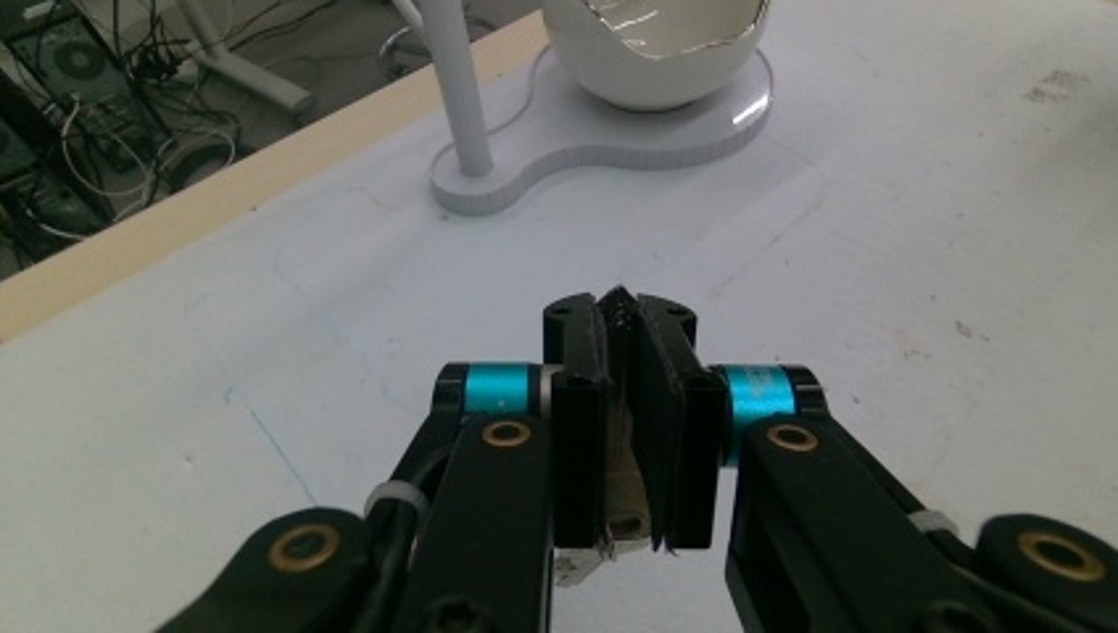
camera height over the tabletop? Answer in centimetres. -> It's 24.2 centimeters up.
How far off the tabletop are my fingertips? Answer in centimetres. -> I'd estimate 14.5 centimeters.
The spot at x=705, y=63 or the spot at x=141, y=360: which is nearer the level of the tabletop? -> The spot at x=141, y=360 is lower.
